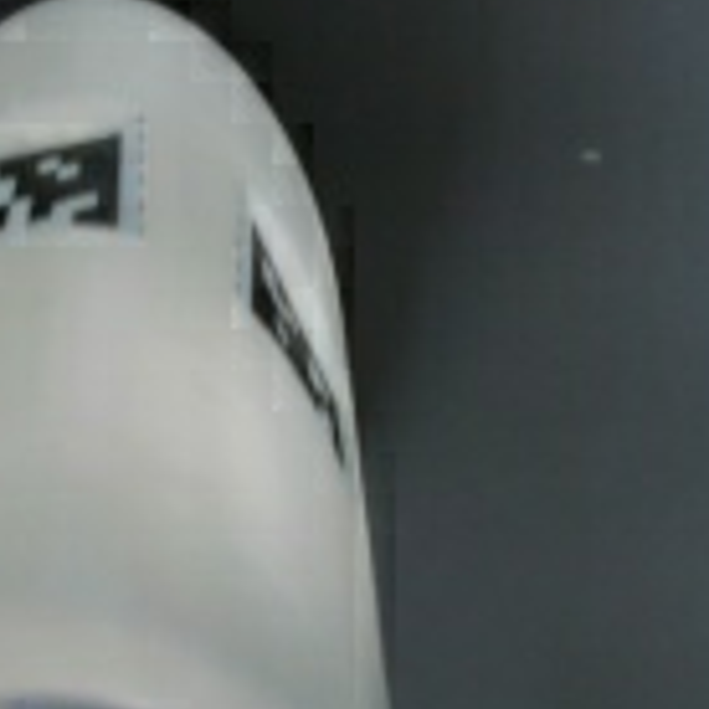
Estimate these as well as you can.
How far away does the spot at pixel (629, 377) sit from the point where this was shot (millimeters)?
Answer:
approximately 169 mm
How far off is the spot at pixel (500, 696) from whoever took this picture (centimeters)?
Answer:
approximately 17.9 cm
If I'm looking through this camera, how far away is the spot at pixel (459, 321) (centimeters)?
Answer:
approximately 16.5 cm
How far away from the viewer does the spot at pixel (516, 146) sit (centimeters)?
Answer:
approximately 15.9 cm
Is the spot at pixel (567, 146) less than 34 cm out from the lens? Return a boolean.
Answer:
true
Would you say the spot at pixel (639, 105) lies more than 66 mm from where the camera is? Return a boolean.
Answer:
true
